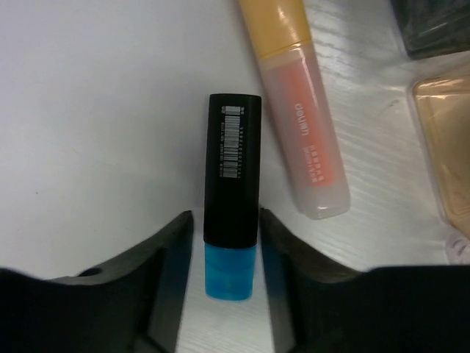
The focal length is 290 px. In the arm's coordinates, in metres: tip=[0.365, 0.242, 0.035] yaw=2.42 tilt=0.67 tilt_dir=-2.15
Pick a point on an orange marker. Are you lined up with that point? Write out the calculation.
Orange marker: at (276, 22)
Where the gripper would land if lowered straight down: (226, 216)
Gap right in the image ≈ 0.025 m
Gap up in the image ≈ 0.084 m
Image right, in the arm's axes = (cos(yaw), sin(yaw)) = (cos(2.42), sin(2.42)) = (-0.751, 0.661)
Image up, in the arm's axes = (-sin(yaw), cos(yaw)) = (-0.661, -0.751)
Move = gap right × image right + gap up × image up = 0.025 × (-0.751, 0.661) + 0.084 × (-0.661, -0.751) = (-0.074, -0.047) m
Target = tip + move = (0.365, 0.242) + (-0.074, -0.047) = (0.291, 0.195) m
Length of the move = √((-0.074)² + (-0.047)²) = 0.088 m
Lined up (within 0.02 m)? 0.088 ≥ 0.02, so no
